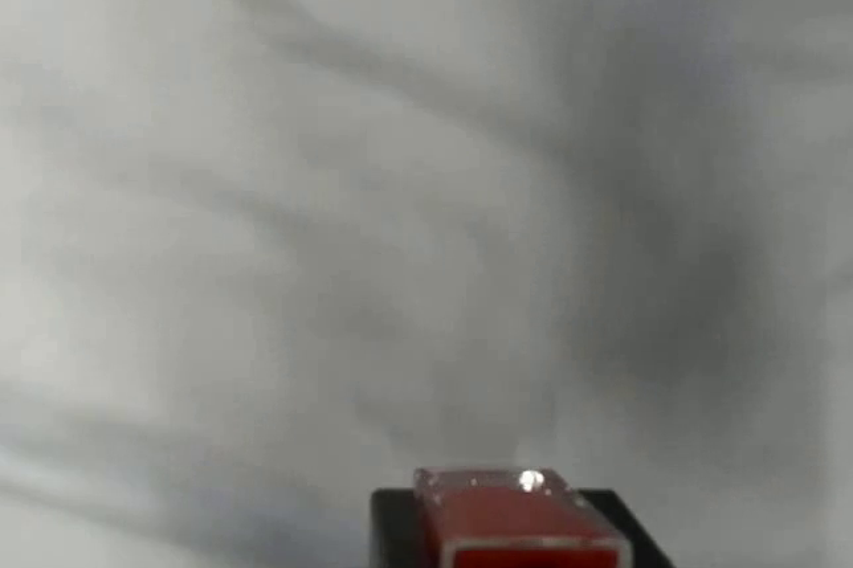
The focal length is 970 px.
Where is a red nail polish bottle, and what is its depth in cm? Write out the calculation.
Pixel: (510, 513)
Edge pixels: (436, 557), (630, 554)
Size in pixels = sqrt((630 - 436)^2 + (557 - 554)^2) = 194 px
Actual size ≈ 2.8 cm
Depth = focal length * actual size / size in pixels = 970 * 2.8 / 194 = 14.0 cm
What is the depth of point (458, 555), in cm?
13.6
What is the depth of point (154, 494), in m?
0.227
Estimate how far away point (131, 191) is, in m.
0.208
